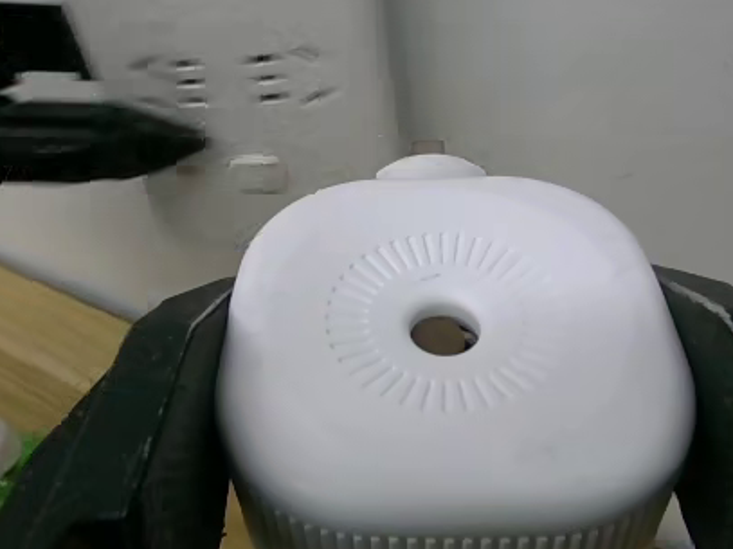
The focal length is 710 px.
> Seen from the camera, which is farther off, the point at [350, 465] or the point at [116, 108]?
the point at [116, 108]
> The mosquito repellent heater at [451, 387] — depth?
7.6 cm
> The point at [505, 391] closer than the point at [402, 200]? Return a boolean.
true
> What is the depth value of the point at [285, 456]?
7.3 cm
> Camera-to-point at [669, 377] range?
7.6 cm
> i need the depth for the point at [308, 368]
7.8 cm
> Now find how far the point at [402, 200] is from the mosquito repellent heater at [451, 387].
3.2 cm
